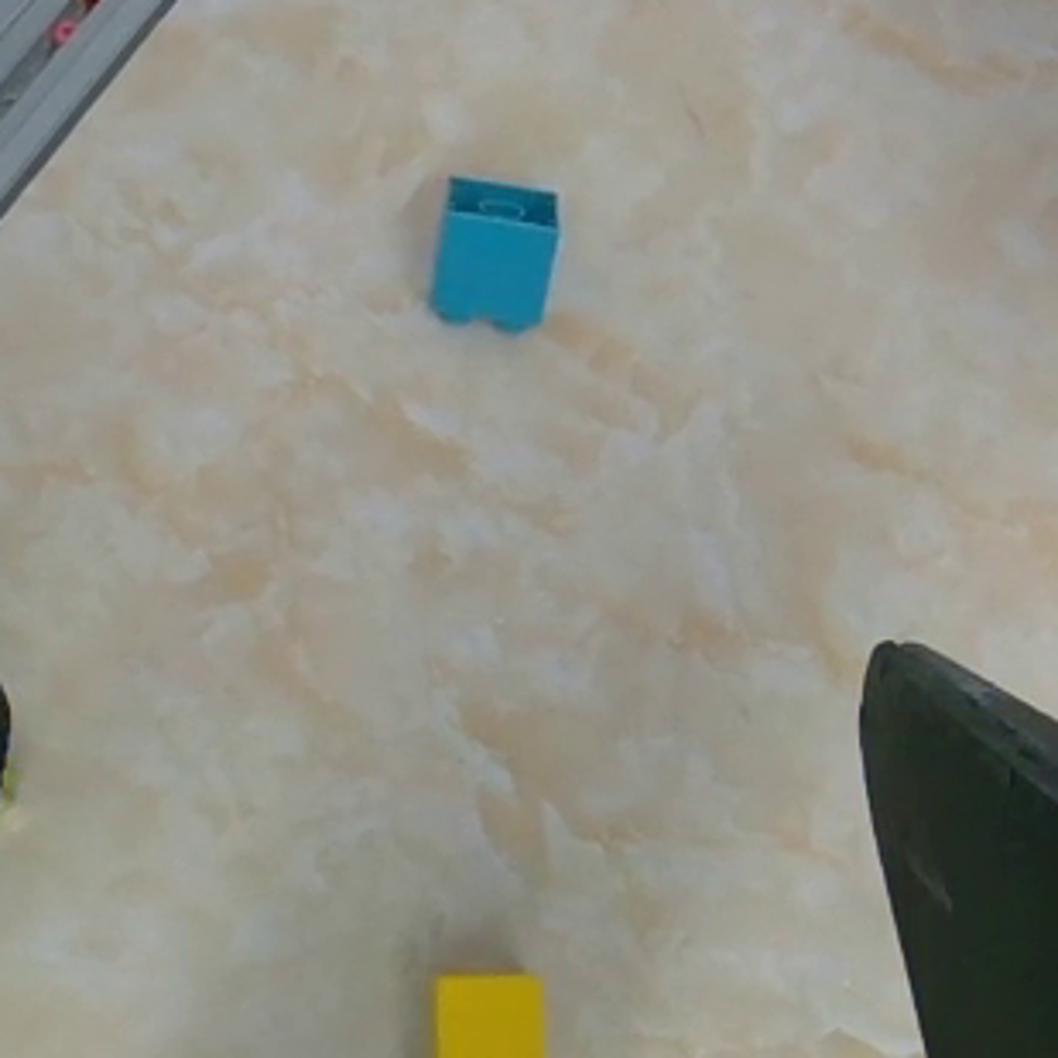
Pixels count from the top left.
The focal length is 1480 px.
- In this image, is the blue block narrower than 7 cm? Answer yes or no.
- yes
- Checking: how far is the blue block from my camera right now? No need to be exact.
- 40 cm
